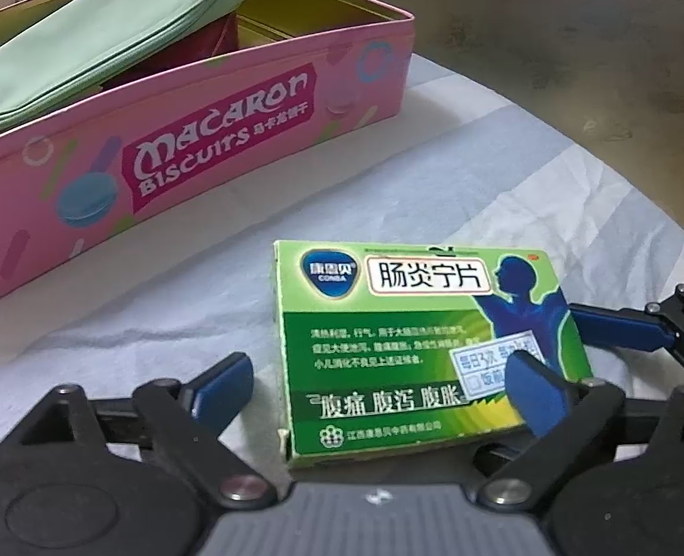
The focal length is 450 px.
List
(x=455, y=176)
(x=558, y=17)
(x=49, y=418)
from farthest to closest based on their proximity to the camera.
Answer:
(x=558, y=17) → (x=455, y=176) → (x=49, y=418)

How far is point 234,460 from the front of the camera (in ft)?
0.232

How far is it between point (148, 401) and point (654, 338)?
0.207 metres

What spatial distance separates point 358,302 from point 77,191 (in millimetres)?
124

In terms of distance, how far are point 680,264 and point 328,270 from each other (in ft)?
0.877

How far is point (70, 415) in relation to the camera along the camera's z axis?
8.3cm

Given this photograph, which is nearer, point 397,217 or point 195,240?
point 195,240

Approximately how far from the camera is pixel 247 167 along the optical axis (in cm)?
23.1

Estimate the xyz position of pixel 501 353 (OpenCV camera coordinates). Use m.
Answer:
(0.059, 0.028, 0.156)

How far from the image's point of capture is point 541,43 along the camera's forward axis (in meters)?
0.412

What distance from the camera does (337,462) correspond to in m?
0.138

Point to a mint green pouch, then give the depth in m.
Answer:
[106, 31], 0.237 m

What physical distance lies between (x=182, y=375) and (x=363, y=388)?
0.069m

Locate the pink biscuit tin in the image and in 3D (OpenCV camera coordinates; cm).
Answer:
(159, 157), at (-8.2, -5.2, 18.1)

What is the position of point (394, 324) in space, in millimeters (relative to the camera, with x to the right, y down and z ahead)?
(18, 16, 151)

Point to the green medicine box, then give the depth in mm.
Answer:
(417, 349), 148 mm

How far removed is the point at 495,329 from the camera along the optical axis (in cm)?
16.1

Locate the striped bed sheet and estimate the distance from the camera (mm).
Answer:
(58,338), 155 mm

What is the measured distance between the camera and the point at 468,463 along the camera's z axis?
0.148 metres

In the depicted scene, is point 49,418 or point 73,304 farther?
point 73,304

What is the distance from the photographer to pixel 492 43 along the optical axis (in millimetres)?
454
